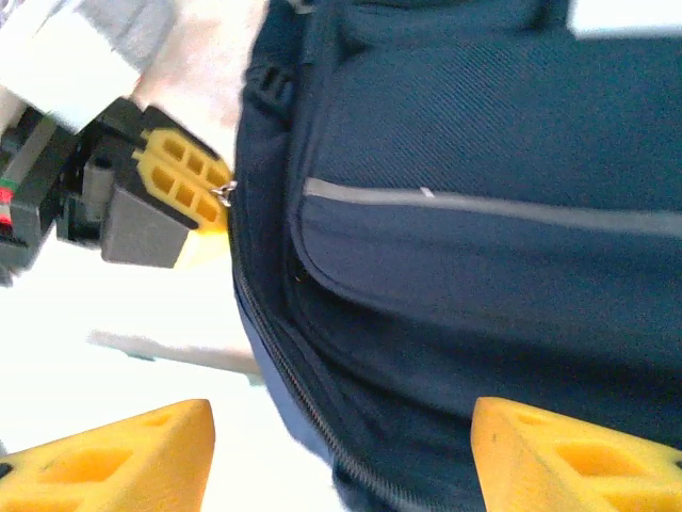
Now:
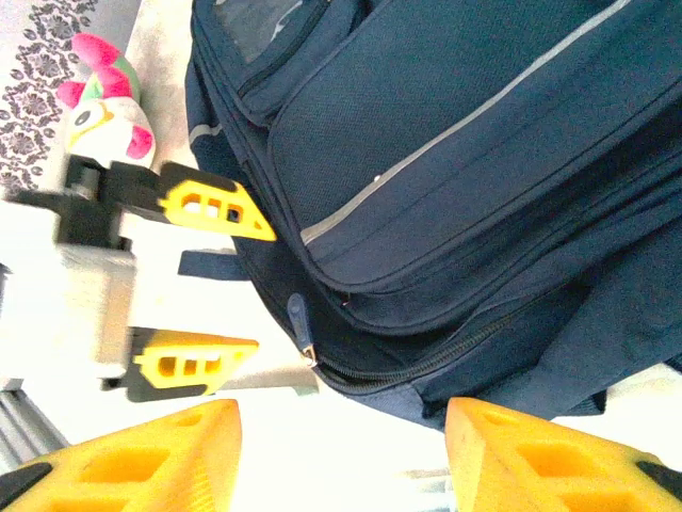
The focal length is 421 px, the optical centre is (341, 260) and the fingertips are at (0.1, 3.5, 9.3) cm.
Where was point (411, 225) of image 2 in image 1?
[424, 265]
